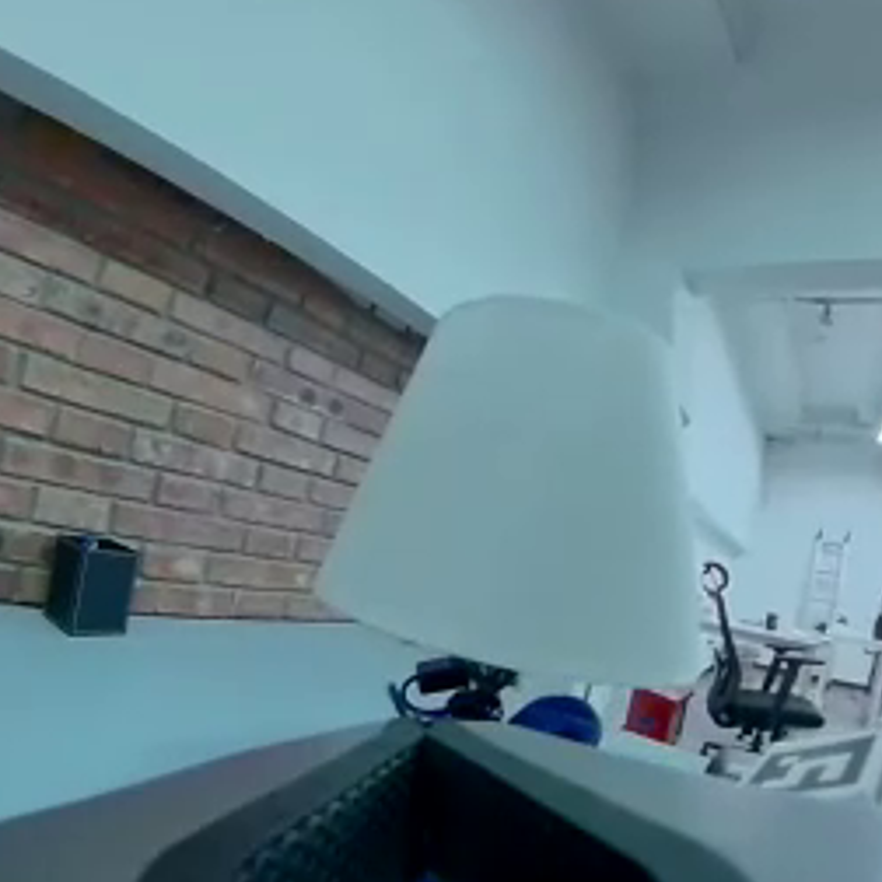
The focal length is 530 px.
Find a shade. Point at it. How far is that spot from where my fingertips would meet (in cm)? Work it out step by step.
Where the fingertips would meet: pixel (454, 702), depth ~ 11.0 cm
Shade: pixel (509, 481), depth ~ 22.0 cm
Ahead = object depth - fingertip depth = 22.0 - 11.0 = 11.0 cm
Right of the fingertips ~ 3.0 cm
Down from the fingertips ~ -4.5 cm
Distance = sqrt(ahead**2 + right**2 + down**2) = sqrt(11.0**2 + 3.0**2 + (-4.5)**2) = 12.3 cm
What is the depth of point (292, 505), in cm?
101.4
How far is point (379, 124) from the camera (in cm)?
93.2
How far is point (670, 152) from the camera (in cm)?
197.5
